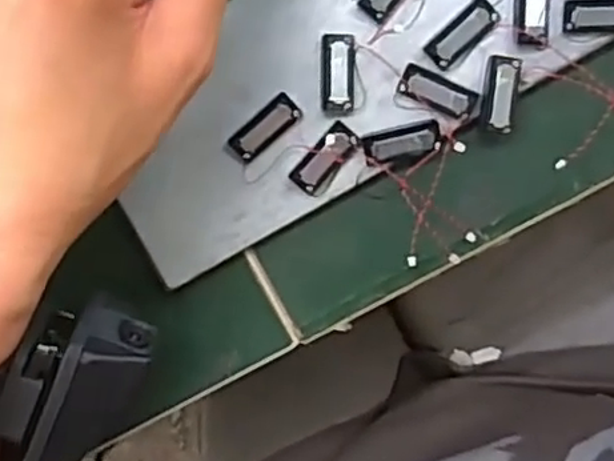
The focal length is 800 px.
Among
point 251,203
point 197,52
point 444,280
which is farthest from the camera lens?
point 444,280

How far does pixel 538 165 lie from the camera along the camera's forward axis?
11.36 inches

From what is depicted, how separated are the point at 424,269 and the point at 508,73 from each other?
76 millimetres

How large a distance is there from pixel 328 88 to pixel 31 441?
0.157 metres

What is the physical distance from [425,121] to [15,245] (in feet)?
0.465

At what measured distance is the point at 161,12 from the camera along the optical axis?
21.5 centimetres

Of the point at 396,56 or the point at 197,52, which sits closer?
the point at 197,52

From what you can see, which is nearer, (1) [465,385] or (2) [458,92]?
(2) [458,92]

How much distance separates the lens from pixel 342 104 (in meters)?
0.282

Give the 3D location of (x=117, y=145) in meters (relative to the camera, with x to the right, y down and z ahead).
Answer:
(-0.052, -0.023, 0.217)

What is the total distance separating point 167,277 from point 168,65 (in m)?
0.102

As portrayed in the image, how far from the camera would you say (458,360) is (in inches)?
18.24

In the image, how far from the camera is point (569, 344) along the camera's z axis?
448 mm

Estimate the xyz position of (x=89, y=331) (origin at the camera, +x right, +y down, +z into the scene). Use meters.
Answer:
(-0.070, 0.032, 0.263)

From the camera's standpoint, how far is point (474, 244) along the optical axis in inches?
11.53

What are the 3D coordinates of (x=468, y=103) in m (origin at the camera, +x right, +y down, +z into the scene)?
(0.056, -0.044, 0.277)

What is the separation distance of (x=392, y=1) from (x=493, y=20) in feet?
0.117

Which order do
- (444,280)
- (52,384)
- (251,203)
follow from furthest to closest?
(444,280) > (251,203) > (52,384)

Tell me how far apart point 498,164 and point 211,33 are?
0.124 m

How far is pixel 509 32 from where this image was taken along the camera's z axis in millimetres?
278

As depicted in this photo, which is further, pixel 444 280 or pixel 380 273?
pixel 444 280

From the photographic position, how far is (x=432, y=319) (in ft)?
1.531

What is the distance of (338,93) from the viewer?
0.281 metres
